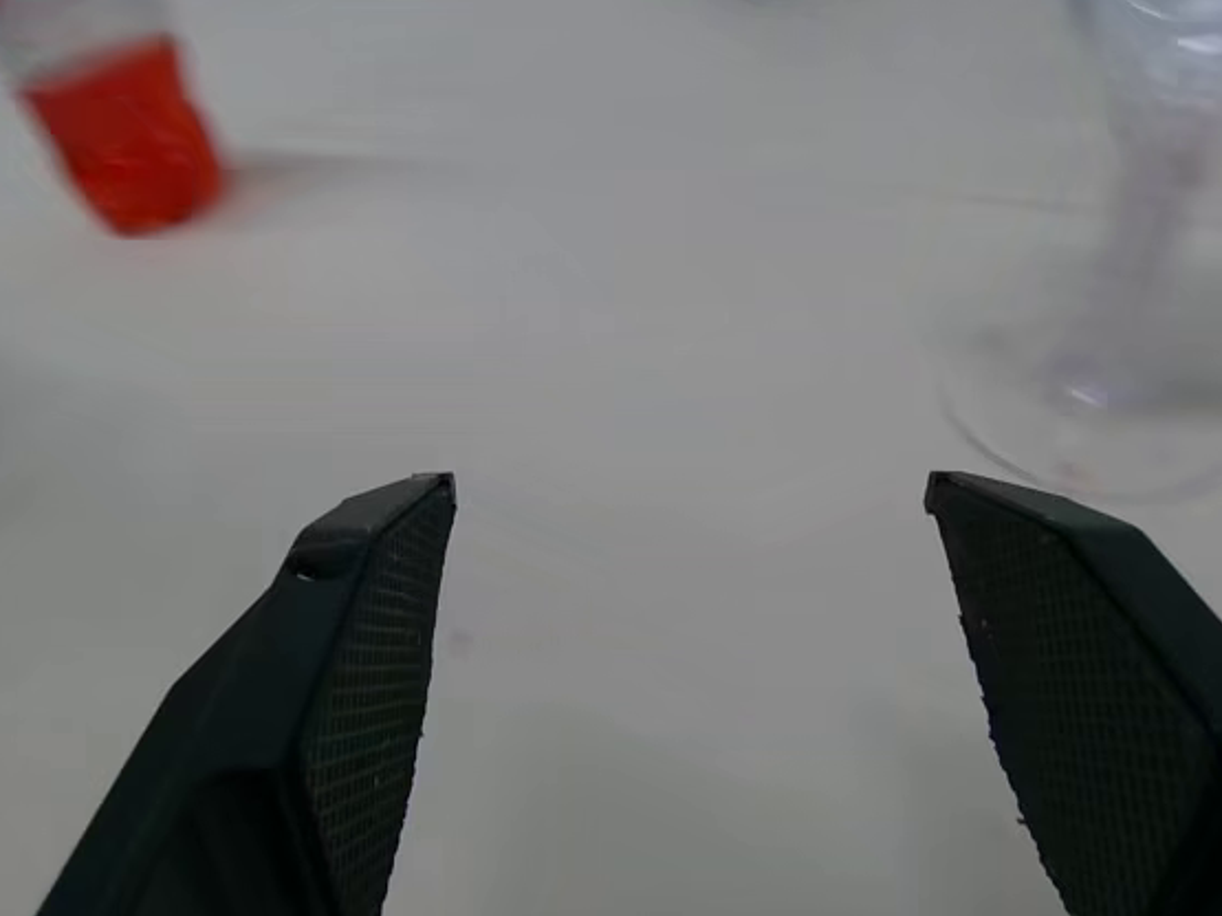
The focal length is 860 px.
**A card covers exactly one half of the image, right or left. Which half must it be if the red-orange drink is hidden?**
left

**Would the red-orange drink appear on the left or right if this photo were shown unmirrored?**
left

